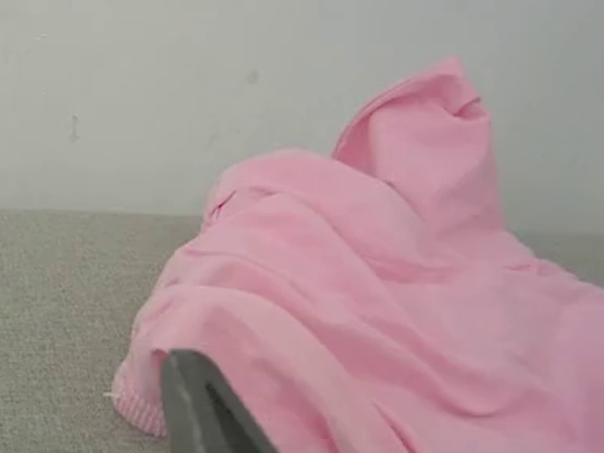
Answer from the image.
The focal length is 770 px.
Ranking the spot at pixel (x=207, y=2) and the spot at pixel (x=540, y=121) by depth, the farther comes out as the spot at pixel (x=540, y=121).
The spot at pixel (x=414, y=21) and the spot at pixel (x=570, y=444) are 43.2 cm apart.
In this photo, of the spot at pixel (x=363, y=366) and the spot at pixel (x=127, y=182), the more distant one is the spot at pixel (x=127, y=182).
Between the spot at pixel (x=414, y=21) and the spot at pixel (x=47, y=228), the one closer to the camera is the spot at pixel (x=47, y=228).
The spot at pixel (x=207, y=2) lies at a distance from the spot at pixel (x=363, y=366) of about 36.8 cm.
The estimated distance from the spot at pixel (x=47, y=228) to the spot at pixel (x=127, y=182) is 22.3 cm.
